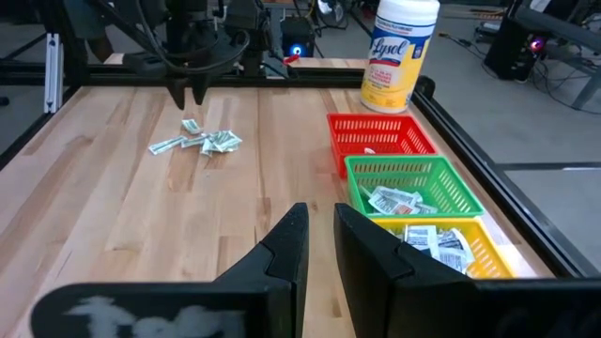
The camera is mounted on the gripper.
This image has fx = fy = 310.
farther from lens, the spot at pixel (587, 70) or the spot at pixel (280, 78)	The spot at pixel (587, 70)
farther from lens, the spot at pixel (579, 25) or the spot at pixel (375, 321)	The spot at pixel (579, 25)
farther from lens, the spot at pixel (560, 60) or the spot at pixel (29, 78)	The spot at pixel (560, 60)
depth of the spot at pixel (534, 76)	3.31 m
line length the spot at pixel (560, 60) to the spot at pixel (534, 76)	0.27 m
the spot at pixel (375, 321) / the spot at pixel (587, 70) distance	3.99 m
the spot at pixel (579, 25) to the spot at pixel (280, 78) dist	3.68 m
